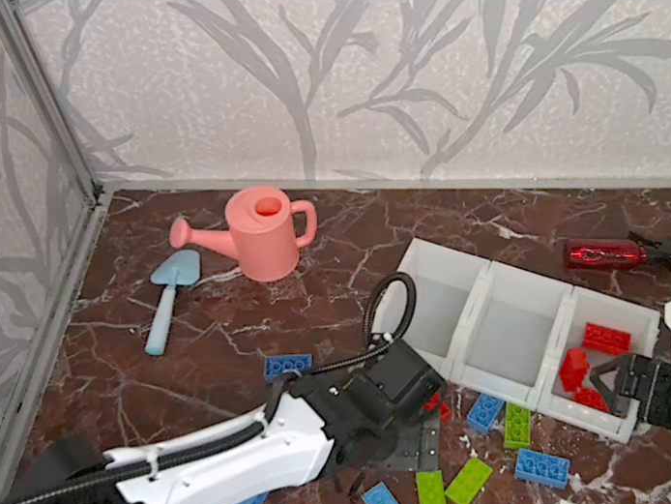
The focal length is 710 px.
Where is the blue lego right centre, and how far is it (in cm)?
(530, 465), 89.8 cm
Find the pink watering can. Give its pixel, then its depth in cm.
(267, 231), 102.6 cm
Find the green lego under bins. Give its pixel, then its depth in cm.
(517, 416), 93.9 cm
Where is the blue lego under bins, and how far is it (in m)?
(482, 413), 0.942 m
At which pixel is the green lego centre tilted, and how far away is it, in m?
(466, 482), 0.893 m
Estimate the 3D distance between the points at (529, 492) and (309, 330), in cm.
38.2
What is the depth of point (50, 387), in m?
0.989
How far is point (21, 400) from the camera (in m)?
1.024
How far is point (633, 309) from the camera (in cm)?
98.3
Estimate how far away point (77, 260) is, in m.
1.167
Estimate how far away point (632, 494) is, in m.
0.892
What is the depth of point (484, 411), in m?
0.943
